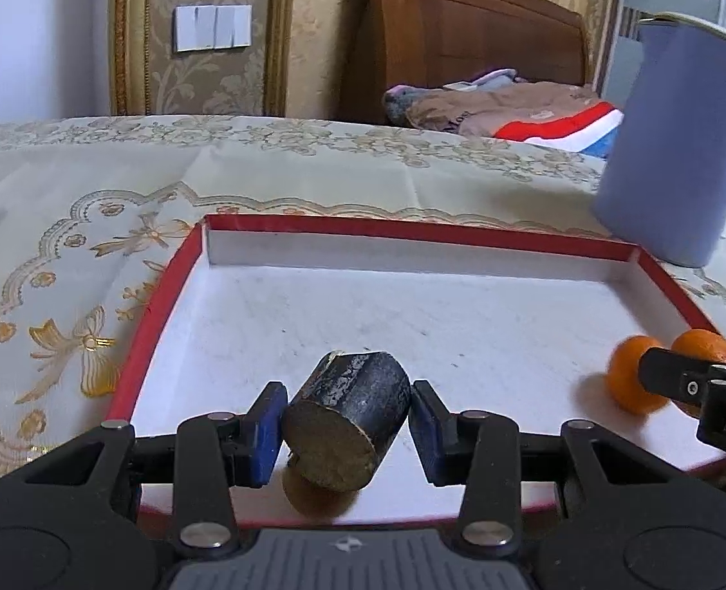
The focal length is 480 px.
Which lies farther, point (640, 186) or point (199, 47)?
point (199, 47)

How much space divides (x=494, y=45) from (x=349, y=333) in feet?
5.219

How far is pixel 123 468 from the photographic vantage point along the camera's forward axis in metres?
0.077

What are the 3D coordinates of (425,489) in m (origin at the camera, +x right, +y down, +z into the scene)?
(0.026, 0.080, 0.186)

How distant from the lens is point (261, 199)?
1.277 ft

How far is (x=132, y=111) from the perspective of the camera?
0.775 m

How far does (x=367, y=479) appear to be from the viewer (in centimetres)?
12.9

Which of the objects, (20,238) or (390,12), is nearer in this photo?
(20,238)

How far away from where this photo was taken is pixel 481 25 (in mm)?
1404

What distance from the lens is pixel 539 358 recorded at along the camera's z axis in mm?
263

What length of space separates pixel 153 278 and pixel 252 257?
0.064 m

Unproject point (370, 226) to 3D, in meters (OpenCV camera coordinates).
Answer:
(0.005, -0.043, 0.302)

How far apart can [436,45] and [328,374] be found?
135.6cm

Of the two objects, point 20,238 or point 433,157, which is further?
point 433,157

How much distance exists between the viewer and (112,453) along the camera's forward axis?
8.0 cm

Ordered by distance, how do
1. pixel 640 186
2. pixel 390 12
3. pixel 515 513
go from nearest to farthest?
pixel 515 513 < pixel 640 186 < pixel 390 12

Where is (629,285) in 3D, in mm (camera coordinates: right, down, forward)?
(207, -6, 334)

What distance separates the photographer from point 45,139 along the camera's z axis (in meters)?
0.479

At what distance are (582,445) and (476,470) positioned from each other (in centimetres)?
2.4

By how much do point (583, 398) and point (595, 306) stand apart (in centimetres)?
9.8

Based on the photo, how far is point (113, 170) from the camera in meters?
0.411

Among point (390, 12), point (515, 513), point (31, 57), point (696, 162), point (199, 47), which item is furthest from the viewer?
point (390, 12)

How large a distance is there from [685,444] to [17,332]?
1.251ft
